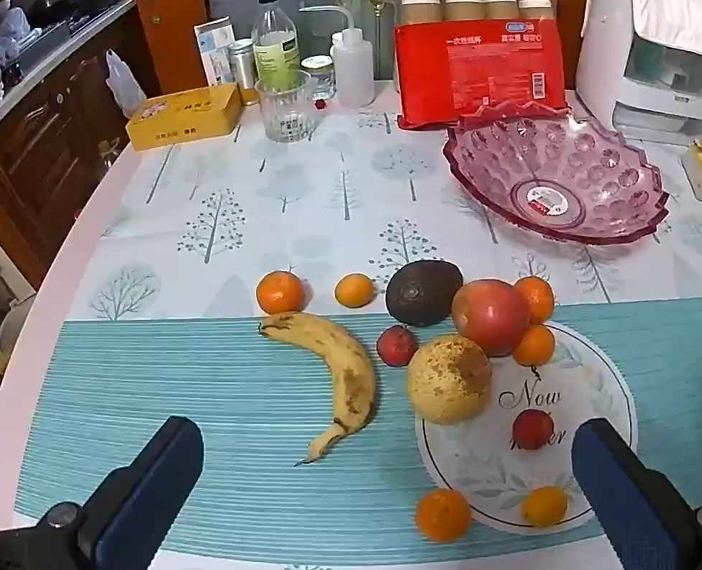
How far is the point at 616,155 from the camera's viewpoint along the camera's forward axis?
0.489m

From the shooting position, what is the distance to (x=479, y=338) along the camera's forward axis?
0.347 meters

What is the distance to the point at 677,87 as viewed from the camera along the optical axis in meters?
0.503

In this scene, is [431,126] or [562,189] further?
[431,126]

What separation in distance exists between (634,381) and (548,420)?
0.116 meters

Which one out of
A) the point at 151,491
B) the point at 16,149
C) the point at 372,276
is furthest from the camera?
the point at 16,149

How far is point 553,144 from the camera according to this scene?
1.765ft

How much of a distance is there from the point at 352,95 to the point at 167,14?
385 millimetres

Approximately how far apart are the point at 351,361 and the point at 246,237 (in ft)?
0.723

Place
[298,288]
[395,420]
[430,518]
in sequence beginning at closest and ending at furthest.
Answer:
[430,518] < [395,420] < [298,288]

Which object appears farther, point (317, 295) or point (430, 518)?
point (317, 295)

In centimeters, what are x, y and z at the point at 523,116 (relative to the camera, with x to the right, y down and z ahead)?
(23.2, -23.3, 54.0)

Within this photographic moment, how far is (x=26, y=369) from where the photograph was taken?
40.4cm

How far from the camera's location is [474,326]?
349mm

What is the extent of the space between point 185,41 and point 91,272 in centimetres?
47.5

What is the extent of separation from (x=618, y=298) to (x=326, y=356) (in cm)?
30.9

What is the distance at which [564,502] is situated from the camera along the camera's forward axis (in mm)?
272

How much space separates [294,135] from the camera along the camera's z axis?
61.8cm

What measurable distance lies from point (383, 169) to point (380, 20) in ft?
1.118

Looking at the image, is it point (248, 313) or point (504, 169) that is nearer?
point (248, 313)

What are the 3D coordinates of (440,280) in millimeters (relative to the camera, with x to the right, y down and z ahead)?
(78, -4, 382)

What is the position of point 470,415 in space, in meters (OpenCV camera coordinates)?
(0.091, 0.101, 0.321)

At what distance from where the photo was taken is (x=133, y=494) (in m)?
0.076
